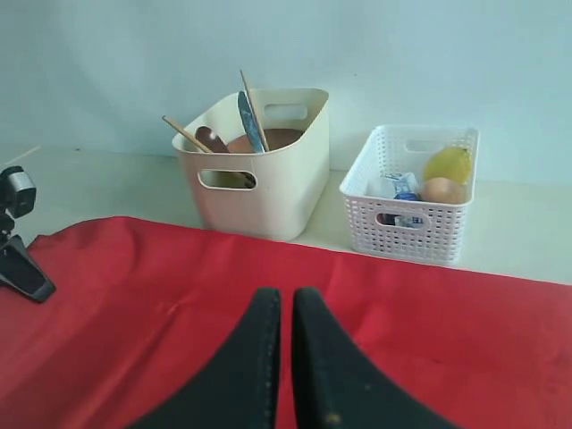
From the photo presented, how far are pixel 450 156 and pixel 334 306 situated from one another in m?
0.286

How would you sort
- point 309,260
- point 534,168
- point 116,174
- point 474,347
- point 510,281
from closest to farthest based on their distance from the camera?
point 474,347
point 510,281
point 309,260
point 534,168
point 116,174

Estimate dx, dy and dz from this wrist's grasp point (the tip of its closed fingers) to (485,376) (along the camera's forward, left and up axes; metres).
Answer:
(0.261, -0.171, -0.120)

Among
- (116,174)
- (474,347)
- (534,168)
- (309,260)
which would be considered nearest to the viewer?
(474,347)

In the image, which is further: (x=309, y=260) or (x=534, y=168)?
(x=534, y=168)

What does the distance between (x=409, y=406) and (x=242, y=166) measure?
467mm

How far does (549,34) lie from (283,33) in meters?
0.348

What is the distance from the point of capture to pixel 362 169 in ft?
1.987

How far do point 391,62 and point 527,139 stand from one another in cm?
21.5

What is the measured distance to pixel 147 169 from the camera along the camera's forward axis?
0.855 metres

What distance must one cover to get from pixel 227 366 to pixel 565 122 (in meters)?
0.639

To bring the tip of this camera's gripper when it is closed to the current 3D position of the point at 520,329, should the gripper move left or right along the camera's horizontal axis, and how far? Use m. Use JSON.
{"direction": "right", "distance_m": 0.218}

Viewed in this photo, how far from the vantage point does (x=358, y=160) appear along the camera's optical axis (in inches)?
23.11

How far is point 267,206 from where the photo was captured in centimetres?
55.4

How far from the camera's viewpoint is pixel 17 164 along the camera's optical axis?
94.3cm

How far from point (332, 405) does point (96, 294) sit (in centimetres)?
53.1

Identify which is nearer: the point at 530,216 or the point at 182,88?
the point at 530,216

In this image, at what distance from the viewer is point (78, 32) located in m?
0.820

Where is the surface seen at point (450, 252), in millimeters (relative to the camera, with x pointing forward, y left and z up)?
(509, -192, -64)

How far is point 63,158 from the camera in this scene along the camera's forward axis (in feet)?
3.092

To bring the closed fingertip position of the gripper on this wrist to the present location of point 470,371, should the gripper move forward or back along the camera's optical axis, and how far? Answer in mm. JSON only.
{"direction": "forward", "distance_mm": 267}

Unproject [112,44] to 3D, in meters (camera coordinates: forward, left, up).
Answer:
(0.804, 0.311, 0.277)

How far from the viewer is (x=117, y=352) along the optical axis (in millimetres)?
455

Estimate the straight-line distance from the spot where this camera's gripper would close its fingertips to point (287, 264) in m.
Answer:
0.419

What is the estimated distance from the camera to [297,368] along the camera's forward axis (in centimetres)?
10.5

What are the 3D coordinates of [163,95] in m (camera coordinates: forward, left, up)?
(0.823, 0.225, 0.190)

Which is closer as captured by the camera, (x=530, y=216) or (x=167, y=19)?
(x=530, y=216)
